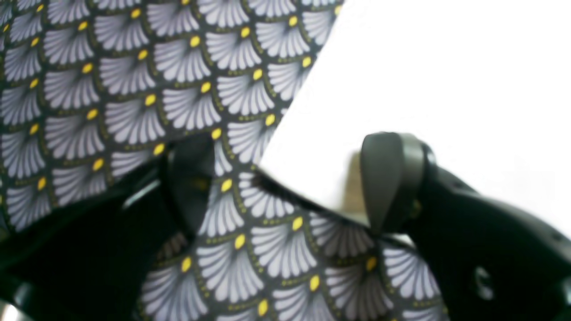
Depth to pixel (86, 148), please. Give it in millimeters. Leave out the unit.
116
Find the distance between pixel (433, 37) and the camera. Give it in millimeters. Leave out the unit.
135
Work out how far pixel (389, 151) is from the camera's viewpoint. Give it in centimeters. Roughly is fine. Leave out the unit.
8
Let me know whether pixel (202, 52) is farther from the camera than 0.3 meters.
nope
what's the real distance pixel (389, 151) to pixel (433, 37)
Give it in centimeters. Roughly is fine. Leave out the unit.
10
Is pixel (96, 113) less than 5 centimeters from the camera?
nope
